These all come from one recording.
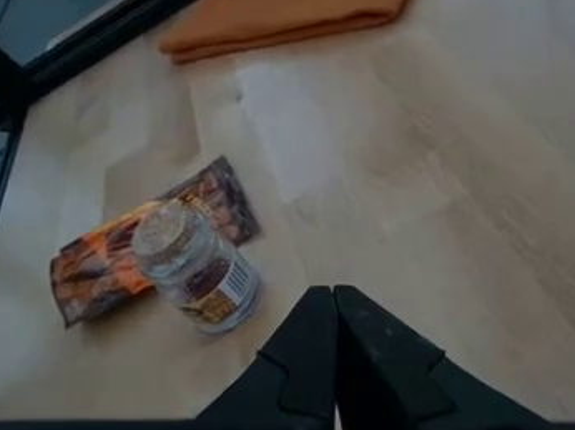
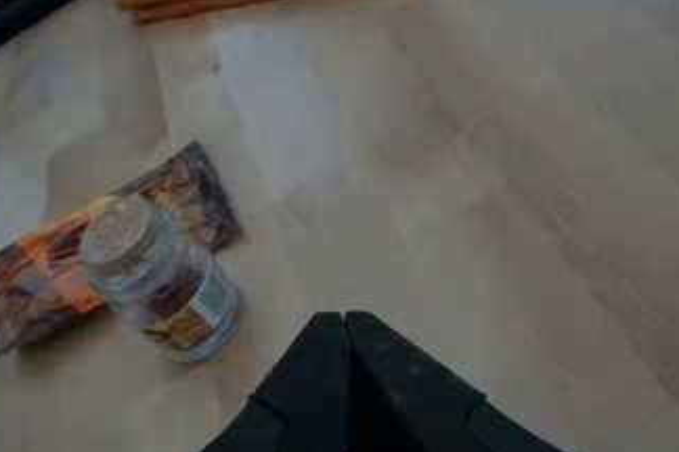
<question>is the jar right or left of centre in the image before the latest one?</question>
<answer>left</answer>
